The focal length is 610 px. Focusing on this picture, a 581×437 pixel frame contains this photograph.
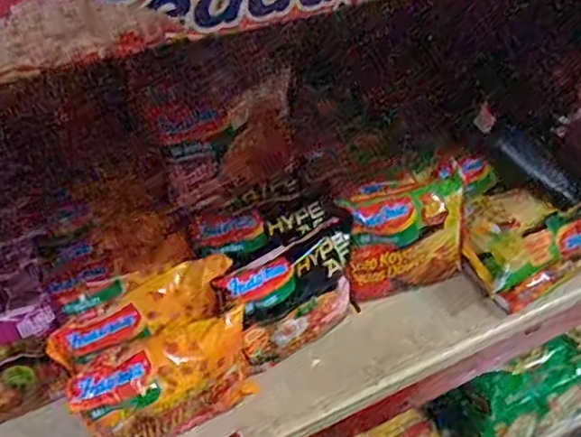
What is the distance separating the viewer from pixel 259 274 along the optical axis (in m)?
0.480

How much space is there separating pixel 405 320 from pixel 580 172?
0.224 metres

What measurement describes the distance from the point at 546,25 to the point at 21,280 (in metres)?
0.515

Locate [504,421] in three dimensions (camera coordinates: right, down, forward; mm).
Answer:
(288, 272, 825)

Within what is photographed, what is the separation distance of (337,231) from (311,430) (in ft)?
0.533

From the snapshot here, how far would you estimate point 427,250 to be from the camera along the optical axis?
1.832 ft

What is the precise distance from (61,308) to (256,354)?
0.157 meters

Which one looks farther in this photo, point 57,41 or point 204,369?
point 204,369

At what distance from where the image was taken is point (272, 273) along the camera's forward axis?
1.589ft

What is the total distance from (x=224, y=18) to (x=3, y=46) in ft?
0.243

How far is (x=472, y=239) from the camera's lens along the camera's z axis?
58.0 centimetres

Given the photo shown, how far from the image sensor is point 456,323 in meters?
0.560

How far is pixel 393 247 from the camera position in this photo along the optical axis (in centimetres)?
55.1

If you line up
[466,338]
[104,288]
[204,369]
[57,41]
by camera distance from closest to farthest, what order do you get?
[57,41] → [204,369] → [104,288] → [466,338]

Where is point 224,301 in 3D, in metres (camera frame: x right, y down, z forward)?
(-0.051, 0.063, 0.468)

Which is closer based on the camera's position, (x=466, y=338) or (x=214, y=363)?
(x=214, y=363)

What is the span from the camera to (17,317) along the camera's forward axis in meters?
0.456

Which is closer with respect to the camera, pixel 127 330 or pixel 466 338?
pixel 127 330

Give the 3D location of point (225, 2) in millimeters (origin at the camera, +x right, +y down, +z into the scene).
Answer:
(-23, -77, 217)

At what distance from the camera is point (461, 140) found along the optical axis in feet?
1.974

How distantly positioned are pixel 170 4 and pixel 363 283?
39.5 centimetres

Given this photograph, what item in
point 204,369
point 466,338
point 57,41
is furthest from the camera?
point 466,338

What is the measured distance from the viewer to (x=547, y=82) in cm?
58.9
